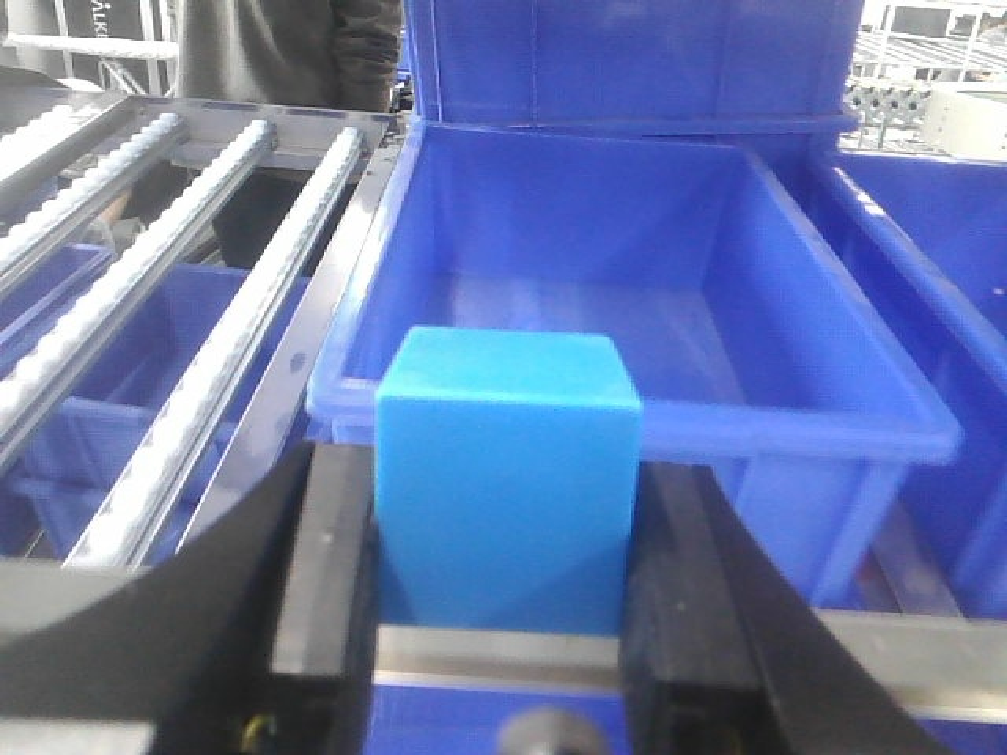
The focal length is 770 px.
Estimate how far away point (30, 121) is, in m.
1.28
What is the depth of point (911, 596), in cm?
50.7
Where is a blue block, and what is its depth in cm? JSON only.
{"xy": [505, 472], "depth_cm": 9.9}
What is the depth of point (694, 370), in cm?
74.5
